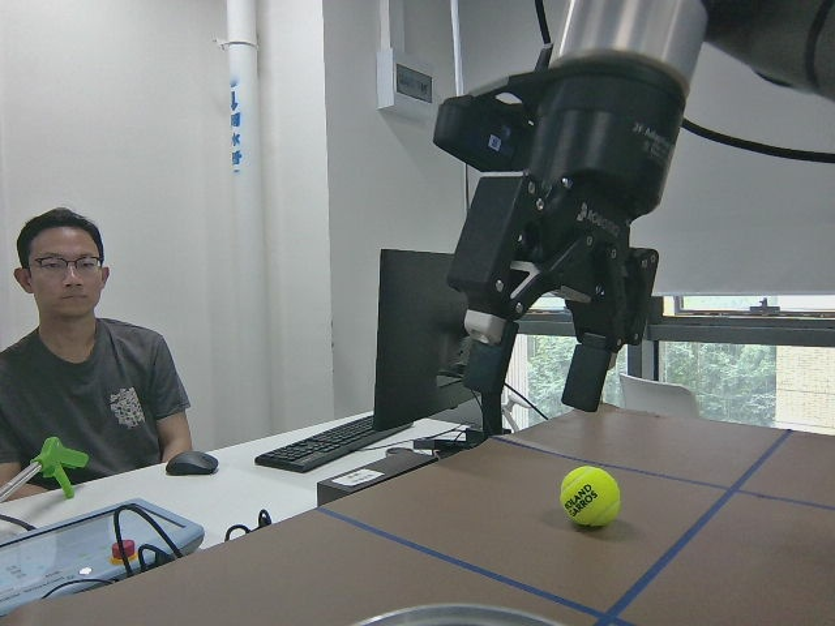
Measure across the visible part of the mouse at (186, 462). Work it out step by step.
Actual size ≈ 9.9 cm
Edges: (167, 463), (216, 461)
Size in the image = √((216 - 167)² + (463 - 461)²) = 49 px
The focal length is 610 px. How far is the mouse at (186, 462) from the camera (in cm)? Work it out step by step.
Distance = focal length × actual size / size in the image = 610 × 9.9 / 49 = 123.2 cm
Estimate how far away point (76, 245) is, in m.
1.379
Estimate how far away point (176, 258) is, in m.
2.562
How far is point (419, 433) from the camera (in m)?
1.491
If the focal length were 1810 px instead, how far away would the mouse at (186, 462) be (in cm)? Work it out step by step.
Distance = focal length × actual size / size in the image = 1810 × 9.9 / 49 = 365.7 cm
